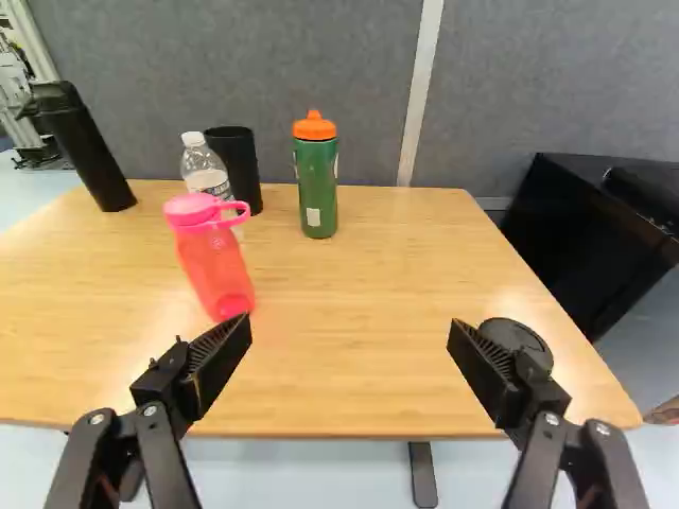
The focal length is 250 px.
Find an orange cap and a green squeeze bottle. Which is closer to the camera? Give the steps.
Orange cap: at (314, 129), depth ≈ 38.7 cm
Green squeeze bottle: at (316, 190), depth ≈ 44.1 cm
Comparison: 38.7 < 44.1
Closer to the camera: orange cap
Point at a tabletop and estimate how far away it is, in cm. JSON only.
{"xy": [370, 354], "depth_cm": 32.1}
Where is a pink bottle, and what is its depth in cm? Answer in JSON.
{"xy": [215, 260], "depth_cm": 28.3}
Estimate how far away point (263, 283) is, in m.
0.41
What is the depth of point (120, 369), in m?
0.29
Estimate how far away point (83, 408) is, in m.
0.26
